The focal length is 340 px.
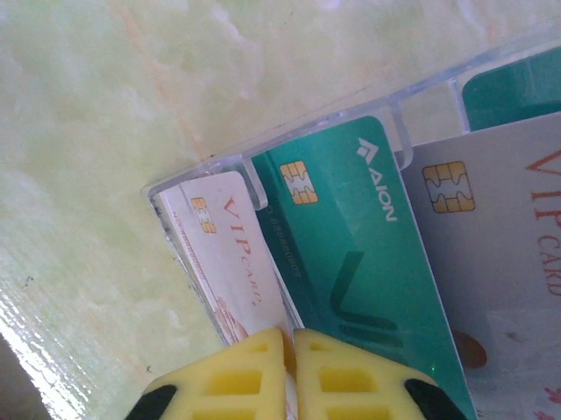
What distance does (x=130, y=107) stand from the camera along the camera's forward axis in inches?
4.55

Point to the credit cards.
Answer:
(350, 237)

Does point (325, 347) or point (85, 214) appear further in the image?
point (85, 214)

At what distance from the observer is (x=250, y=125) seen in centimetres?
12.8

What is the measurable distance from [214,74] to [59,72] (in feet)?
0.162

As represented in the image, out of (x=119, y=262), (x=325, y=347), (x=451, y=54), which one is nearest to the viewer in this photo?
(x=325, y=347)

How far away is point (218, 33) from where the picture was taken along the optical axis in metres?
0.120

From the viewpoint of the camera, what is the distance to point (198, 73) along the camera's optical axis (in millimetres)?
120

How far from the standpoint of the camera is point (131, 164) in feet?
0.388

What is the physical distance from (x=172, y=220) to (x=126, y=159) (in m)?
0.026

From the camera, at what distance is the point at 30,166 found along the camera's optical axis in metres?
0.110

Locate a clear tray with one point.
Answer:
(203, 165)

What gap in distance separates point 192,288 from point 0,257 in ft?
0.207

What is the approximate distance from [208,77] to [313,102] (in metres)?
0.041

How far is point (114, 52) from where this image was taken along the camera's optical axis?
11.2 cm

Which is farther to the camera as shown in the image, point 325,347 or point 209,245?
point 209,245

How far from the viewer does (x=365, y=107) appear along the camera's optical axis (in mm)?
135

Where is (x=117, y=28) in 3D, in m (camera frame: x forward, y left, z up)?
(0.111, 0.054, 0.060)

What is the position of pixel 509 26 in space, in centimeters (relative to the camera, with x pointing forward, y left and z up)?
(15.4, -10.3, 8.4)
